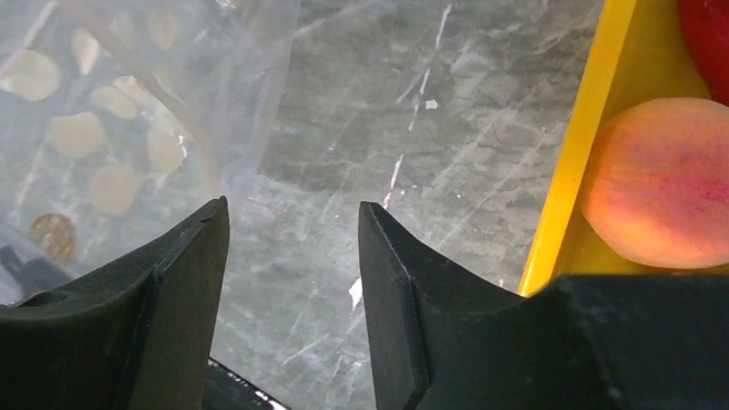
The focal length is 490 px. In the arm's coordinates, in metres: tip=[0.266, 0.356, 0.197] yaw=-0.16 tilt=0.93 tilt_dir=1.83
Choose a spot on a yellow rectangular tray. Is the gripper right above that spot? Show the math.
Yellow rectangular tray: pixel (637, 70)
Spot straight below the gripper: (443, 166)
Error right in the image ≈ 0.104 m
Error up in the image ≈ 0.055 m
Image right, in the arm's axes = (cos(yaw), sin(yaw)) = (cos(-0.16), sin(-0.16)) = (0.987, -0.159)
Image up, in the arm's axes = (-sin(yaw), cos(yaw)) = (0.159, 0.987)
Move = error right × image right + error up × image up = 0.104 × (0.987, -0.159) + 0.055 × (0.159, 0.987) = (0.111, 0.038) m
Target = tip + move = (0.266, 0.356) + (0.111, 0.038) = (0.377, 0.394) m
Distance to move = √(0.111² + 0.038²) = 0.117 m
Lined up (within 0.02 m)? 0.117 ≥ 0.02, so no
